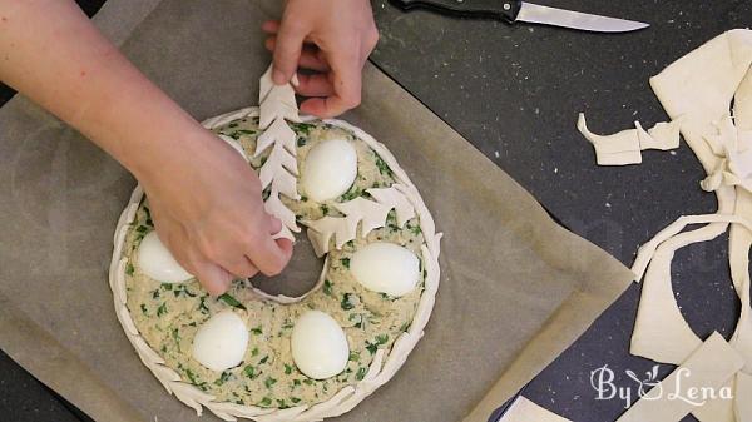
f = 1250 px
[INFO] the peeled white egg at pixel [386, 268] ↔ the pastry scrap at pixel [631, 142] distance: 0.249 m
[INFO] camera-to-peeled white egg at pixel [386, 268] distance: 0.932 m
[INFO] estimated 3D distance, the spot at pixel [537, 115] to the spot at pixel [476, 5]: 0.103 m
